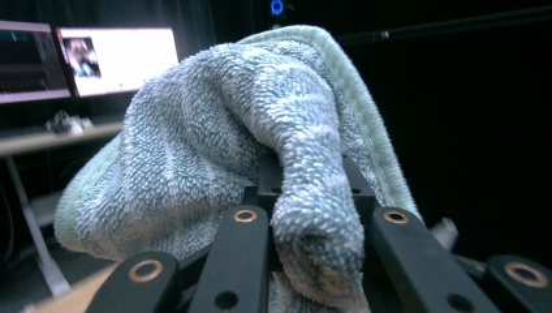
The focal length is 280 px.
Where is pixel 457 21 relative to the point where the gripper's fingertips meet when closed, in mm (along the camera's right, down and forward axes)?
(578, -446, 795)

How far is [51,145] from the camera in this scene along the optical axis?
3.961 ft

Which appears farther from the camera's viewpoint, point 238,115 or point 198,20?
point 198,20

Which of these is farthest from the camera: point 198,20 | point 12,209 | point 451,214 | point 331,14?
point 198,20

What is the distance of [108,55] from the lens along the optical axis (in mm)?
1555

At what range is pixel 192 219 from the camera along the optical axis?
0.103 m

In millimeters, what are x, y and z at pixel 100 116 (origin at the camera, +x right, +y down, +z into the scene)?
(-1040, -238, 1666)

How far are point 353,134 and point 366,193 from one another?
45 mm

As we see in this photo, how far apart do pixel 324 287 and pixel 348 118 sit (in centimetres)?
7.3

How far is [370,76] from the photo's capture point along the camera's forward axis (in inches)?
45.05

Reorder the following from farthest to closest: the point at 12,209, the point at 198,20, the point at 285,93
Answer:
the point at 198,20 → the point at 12,209 → the point at 285,93

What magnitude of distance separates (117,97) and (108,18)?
0.446 meters

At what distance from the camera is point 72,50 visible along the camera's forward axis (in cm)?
146.6

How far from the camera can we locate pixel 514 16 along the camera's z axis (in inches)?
32.04

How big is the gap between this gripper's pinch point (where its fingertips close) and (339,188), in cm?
3.8

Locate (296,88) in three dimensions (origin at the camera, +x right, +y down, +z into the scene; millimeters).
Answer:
(7, -23, 93)

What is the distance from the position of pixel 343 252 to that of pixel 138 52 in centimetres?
186.9

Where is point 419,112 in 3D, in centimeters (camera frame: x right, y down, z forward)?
(53.5, -16.4, 105.0)

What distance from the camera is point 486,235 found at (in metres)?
1.011

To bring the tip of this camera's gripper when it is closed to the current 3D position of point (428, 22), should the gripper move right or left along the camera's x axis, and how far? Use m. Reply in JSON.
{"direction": "right", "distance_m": 0.518}

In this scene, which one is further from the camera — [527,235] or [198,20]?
[198,20]

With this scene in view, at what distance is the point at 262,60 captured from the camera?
0.097 m

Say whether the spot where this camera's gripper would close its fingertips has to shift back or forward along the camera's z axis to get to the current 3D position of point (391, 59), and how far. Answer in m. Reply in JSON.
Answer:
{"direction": "forward", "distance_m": 0.962}

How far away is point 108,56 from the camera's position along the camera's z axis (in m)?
1.557

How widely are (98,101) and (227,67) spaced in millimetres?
1872

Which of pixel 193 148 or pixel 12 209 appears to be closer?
pixel 193 148
